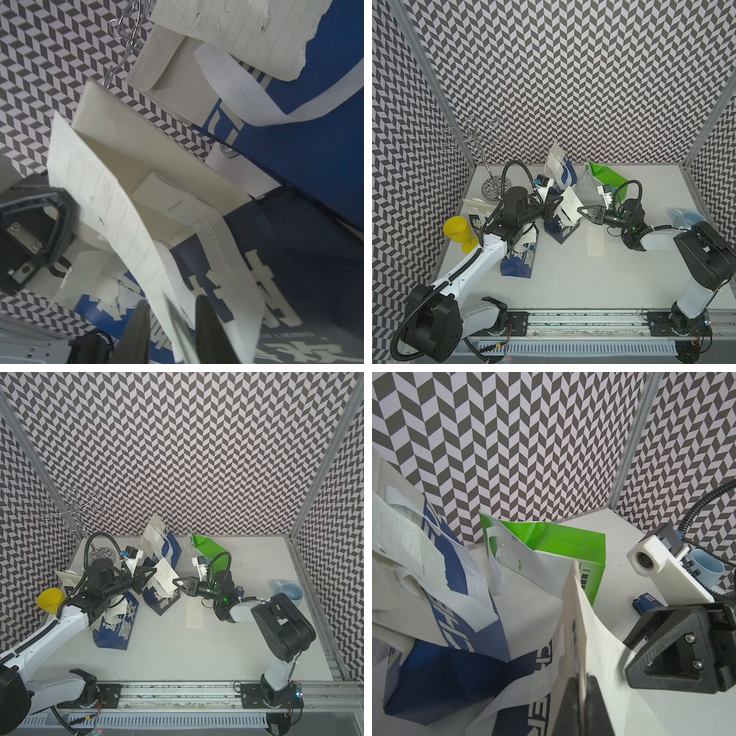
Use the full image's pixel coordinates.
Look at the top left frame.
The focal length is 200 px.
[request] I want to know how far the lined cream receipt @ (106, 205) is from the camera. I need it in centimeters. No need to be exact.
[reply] I'd say 11 cm.
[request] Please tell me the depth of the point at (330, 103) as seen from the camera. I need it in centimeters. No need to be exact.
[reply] The camera is 16 cm from the point at (330, 103).
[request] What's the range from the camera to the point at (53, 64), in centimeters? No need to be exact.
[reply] The point at (53, 64) sits about 51 cm away.
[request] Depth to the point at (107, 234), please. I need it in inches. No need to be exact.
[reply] It's roughly 5 in from the lens.
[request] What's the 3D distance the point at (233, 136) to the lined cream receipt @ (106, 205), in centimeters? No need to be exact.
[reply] Approximately 11 cm.
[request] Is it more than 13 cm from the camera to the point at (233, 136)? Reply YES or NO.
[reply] YES
